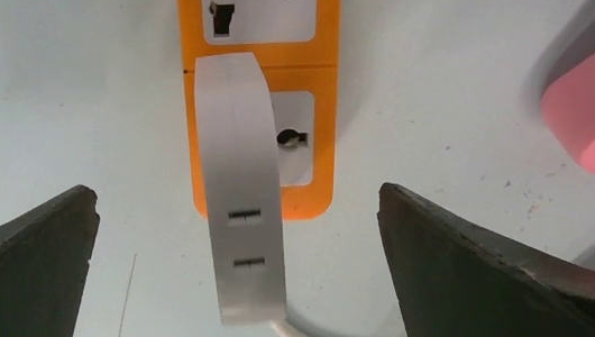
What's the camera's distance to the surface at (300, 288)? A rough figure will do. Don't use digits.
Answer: Twenty-two centimetres.
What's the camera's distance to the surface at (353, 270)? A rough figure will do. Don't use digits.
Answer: Twenty-two centimetres.
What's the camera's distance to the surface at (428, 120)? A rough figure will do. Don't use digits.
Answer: Twenty centimetres.
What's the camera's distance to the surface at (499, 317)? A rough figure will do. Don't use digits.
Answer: Nine centimetres.
